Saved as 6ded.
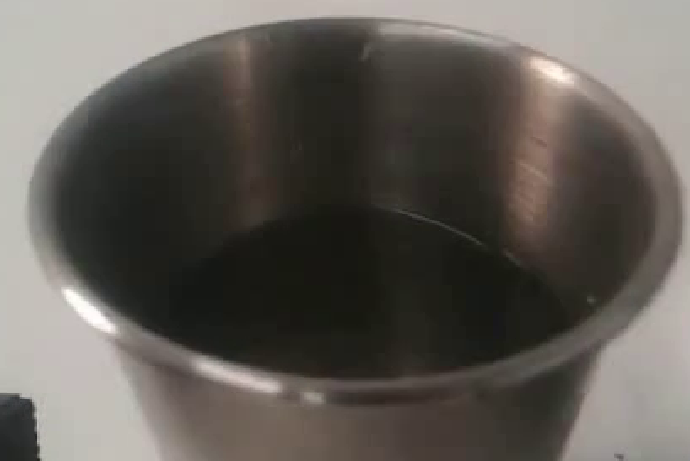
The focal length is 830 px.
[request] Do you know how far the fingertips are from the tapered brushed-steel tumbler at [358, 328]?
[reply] 53 millimetres
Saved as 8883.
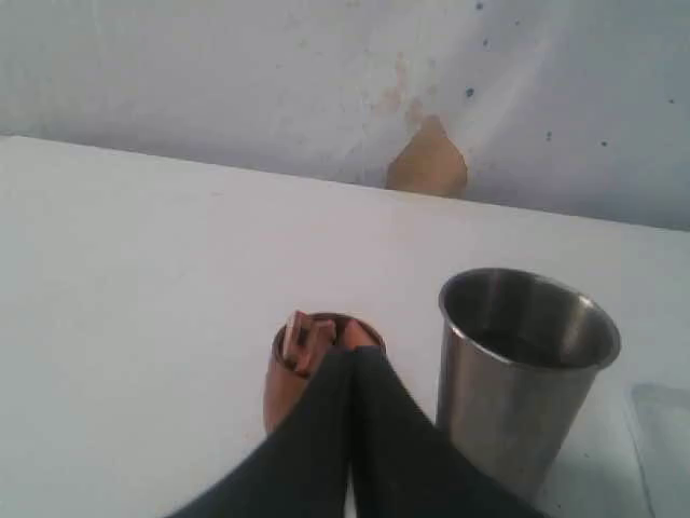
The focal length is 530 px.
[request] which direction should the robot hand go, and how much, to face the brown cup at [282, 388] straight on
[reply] 35 millimetres to the left, then 108 millimetres down
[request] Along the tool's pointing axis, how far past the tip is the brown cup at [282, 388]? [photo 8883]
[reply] 142 millimetres
